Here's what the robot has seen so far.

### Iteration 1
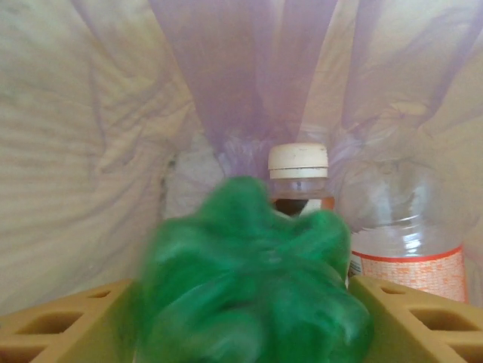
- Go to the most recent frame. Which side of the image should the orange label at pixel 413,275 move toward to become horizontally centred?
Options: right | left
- left

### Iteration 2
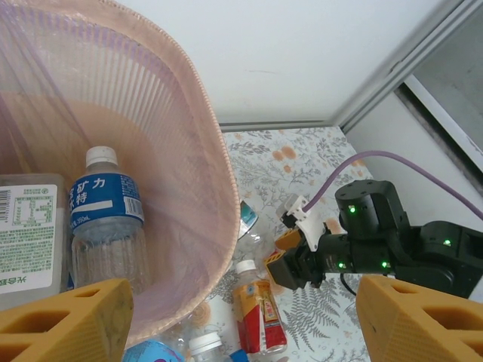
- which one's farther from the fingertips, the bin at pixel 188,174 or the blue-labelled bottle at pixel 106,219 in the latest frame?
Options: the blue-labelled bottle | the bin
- the blue-labelled bottle
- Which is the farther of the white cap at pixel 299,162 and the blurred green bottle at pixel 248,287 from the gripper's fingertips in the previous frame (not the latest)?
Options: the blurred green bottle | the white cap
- the white cap
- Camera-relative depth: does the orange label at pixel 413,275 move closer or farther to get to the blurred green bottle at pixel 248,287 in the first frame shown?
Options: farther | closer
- closer
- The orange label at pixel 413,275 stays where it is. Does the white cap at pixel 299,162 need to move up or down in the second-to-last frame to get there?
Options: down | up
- down
